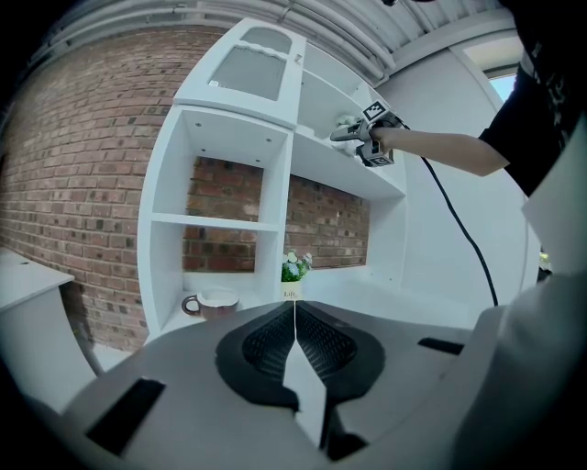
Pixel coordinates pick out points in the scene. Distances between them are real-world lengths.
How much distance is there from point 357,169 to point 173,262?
2.188ft

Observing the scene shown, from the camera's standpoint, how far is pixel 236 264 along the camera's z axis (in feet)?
1.79

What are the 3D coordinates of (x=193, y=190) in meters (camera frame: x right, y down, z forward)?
(-0.387, -0.171, 0.450)

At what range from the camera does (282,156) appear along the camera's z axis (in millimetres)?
315

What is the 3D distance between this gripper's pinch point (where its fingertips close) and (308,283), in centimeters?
52.5

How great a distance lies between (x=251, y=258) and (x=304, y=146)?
1.531ft

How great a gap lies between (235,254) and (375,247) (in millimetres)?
777

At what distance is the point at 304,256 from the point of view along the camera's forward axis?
18.27 inches

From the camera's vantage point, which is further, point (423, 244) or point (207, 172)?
point (423, 244)

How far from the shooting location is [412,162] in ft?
1.87

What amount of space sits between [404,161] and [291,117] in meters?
0.73

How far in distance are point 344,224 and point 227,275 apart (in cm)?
69.4

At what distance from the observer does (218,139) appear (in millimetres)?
311

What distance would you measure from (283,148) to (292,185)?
0.33 metres

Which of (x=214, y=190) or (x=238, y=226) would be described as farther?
(x=214, y=190)

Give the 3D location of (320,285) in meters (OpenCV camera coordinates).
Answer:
(0.127, 0.243, 0.632)

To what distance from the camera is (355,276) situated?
74.8 cm

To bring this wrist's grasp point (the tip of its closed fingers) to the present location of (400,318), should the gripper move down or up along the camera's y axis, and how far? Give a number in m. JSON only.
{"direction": "down", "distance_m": 0.213}

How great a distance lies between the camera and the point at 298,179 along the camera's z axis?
66.1cm

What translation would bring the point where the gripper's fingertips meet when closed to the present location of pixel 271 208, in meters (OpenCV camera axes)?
(-0.068, -0.122, 0.245)

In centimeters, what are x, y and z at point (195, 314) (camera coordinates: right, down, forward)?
(-22.9, 18.6, 25.8)

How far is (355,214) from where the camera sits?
0.88 metres

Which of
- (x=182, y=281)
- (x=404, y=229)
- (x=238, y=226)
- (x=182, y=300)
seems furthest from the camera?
(x=404, y=229)

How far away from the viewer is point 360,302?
1.524ft

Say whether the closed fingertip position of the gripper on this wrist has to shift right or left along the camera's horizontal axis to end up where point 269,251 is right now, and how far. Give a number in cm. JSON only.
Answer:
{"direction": "left", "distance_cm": 7.0}

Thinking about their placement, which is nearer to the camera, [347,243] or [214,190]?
[214,190]

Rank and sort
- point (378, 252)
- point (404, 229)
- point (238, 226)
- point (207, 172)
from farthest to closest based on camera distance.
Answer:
1. point (378, 252)
2. point (404, 229)
3. point (207, 172)
4. point (238, 226)
